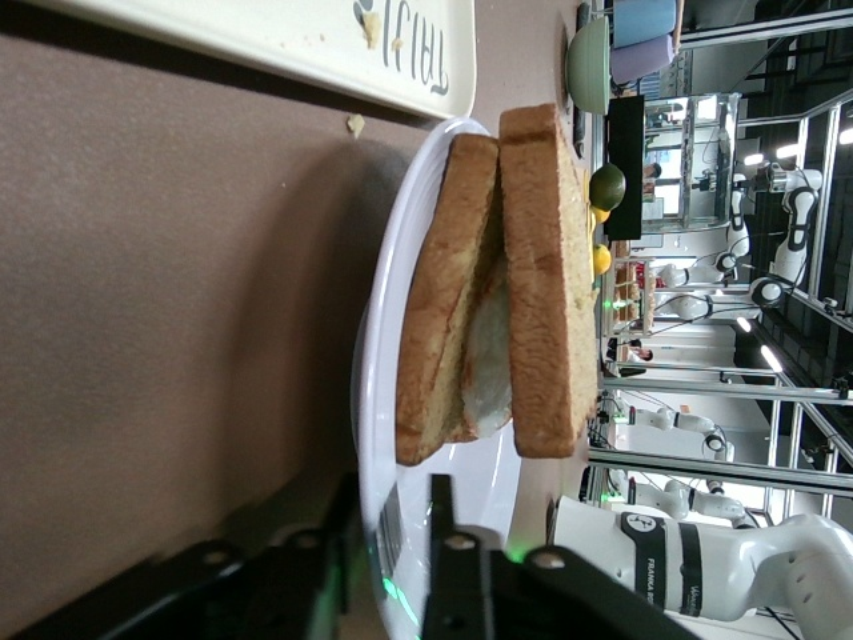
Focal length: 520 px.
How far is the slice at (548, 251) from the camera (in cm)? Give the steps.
Actual span ≈ 11.3 cm
Endpoints: (541, 106), (558, 456)
Apparent span = √((558 − 541)² + (456 − 106)²) = 350 px
Distance from the camera = focal length × actual span / apparent span = 520 × 11.3 / 350 = 16.8 cm
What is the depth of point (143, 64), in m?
0.104
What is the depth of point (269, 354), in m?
0.144
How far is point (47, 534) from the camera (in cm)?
8.9
